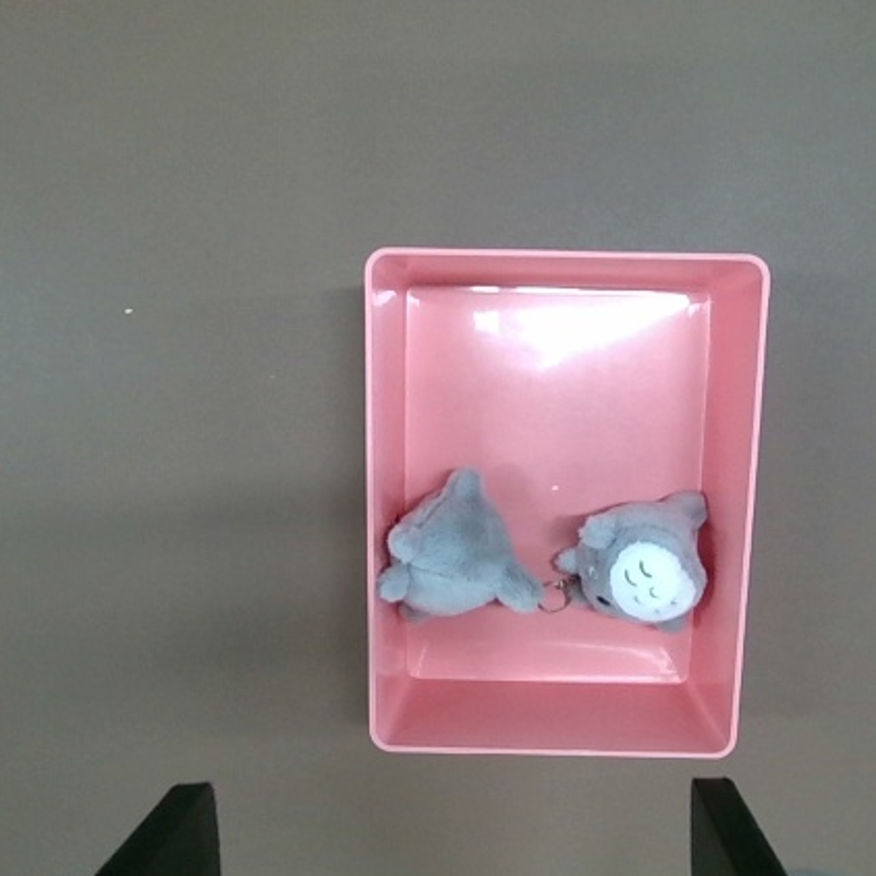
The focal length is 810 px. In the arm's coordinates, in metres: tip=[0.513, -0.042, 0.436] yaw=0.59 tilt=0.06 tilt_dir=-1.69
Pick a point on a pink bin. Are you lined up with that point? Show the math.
Pink bin: at (555, 374)
Where the gripper would land: (509, 487)
Error right in the image ≈ 0.035 m
Error up in the image ≈ 0.083 m
Image right, in the arm's axes = (cos(yaw), sin(yaw)) = (cos(0.59), sin(0.59)) = (0.831, 0.556)
Image up, in the arm's axes = (-sin(yaw), cos(yaw)) = (-0.556, 0.831)
Move = error right × image right + error up × image up = 0.035 × (0.831, 0.556) + 0.083 × (-0.556, 0.831) = (-0.017, 0.088) m
Goal = tip + move = (0.513, -0.042) + (-0.017, 0.088) = (0.496, 0.046) m
Length of the move = √((-0.017)² + 0.088²) = 0.090 m
Lined up (within 0.02 m)? 0.090 ≥ 0.02, so no
